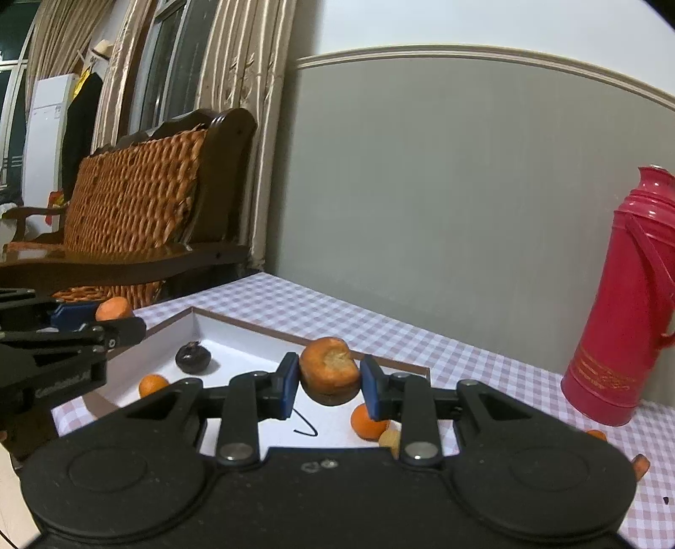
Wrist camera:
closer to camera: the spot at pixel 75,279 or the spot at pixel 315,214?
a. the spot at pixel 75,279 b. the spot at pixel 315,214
a. the spot at pixel 75,279
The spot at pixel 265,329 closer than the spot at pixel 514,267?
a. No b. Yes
b. Yes
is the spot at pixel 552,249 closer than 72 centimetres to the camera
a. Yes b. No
a. Yes
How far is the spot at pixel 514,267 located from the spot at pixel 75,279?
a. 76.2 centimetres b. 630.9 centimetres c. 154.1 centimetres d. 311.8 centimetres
a. 76.2 centimetres
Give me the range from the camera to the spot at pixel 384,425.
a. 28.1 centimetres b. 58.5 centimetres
a. 28.1 centimetres
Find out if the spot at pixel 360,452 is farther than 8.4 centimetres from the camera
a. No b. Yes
a. No
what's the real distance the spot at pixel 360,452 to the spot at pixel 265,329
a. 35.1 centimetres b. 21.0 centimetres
a. 35.1 centimetres
